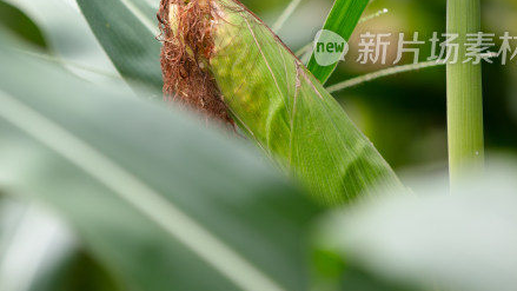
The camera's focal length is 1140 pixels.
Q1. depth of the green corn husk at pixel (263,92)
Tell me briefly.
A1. 0.512 m or so.

